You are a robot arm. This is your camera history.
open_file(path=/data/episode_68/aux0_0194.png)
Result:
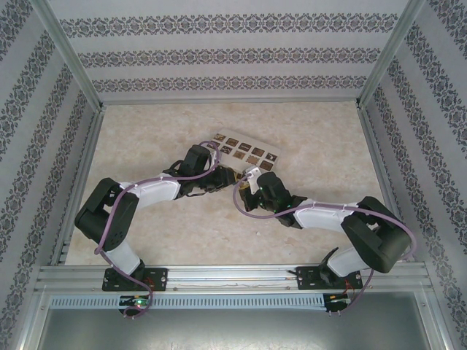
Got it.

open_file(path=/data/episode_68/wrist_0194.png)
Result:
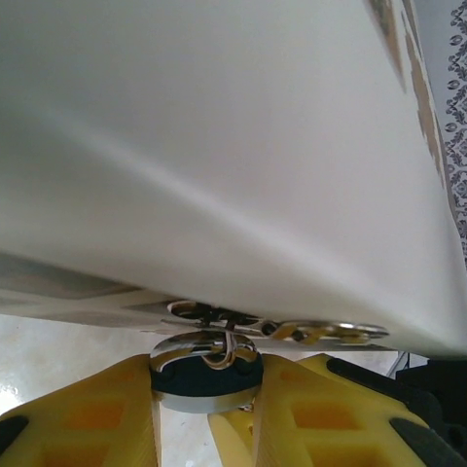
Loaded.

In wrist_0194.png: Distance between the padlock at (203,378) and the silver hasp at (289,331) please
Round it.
1in
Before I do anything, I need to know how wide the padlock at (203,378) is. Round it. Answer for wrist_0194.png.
1in
